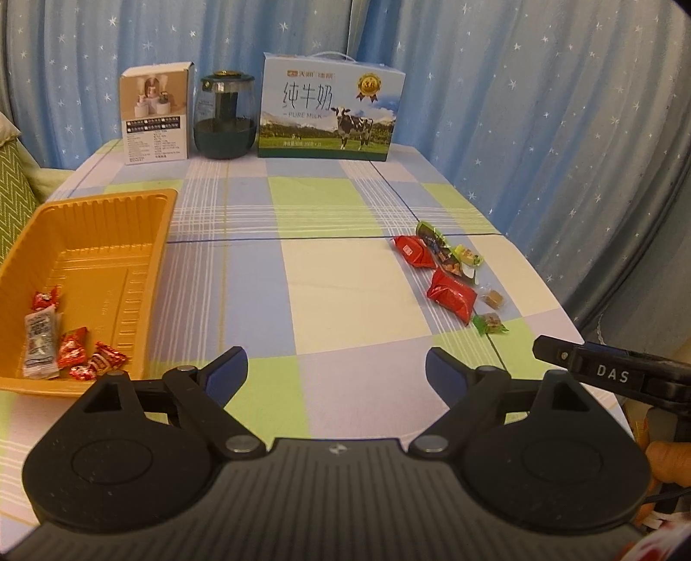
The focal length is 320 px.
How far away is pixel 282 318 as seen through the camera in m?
0.319

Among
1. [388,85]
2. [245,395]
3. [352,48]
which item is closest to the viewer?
[245,395]

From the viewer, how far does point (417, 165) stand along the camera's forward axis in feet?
2.230

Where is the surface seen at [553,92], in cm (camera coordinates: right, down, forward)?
(63.0, -52.8, 67.1)

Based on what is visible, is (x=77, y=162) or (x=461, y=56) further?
(x=77, y=162)

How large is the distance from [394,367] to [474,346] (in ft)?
0.335

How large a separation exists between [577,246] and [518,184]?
1.091ft

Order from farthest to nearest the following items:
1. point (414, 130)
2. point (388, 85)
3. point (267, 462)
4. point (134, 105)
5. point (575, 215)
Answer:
point (575, 215) → point (414, 130) → point (388, 85) → point (134, 105) → point (267, 462)

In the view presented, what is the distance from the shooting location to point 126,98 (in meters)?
0.424

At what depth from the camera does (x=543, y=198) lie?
0.933 m

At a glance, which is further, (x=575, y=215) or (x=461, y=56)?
(x=575, y=215)

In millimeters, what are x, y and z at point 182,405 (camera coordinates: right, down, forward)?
(-40, 34, 72)

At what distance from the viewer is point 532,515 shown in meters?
0.035

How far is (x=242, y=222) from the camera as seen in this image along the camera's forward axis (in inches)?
16.53

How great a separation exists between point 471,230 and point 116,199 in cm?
53.1

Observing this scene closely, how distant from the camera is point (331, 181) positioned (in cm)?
55.0

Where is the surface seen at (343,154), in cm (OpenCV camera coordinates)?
(1.2, -24.2, 62.6)

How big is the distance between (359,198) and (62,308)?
18.10 inches

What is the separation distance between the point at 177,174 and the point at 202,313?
1.069ft

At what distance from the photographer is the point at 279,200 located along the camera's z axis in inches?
18.76

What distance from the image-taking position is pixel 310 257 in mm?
394

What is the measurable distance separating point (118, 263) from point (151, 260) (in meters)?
0.120
